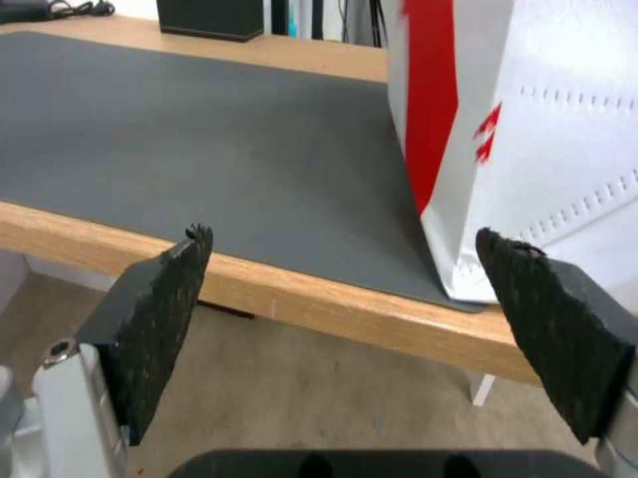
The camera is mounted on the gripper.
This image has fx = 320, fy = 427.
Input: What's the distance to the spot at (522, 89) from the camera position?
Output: 17.0 centimeters.
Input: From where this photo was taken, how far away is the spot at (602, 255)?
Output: 20.1 centimeters.
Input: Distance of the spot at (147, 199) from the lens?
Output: 28.1 centimeters.
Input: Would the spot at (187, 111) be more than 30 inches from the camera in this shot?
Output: Nope.
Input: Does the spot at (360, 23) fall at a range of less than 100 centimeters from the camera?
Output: Nope.
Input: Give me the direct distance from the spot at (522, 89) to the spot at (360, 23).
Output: 267.8 centimeters.
